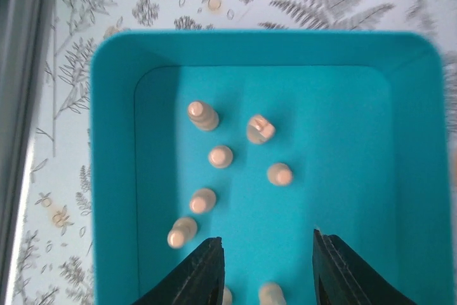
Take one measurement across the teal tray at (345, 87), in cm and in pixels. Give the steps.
Real size: about 18.3 cm
Edge pixels: (92, 167), (447, 167)
Size in the image = 447 - 92 = 355 px
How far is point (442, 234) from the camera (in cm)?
15.0
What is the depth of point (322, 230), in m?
0.193
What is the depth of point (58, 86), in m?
0.184
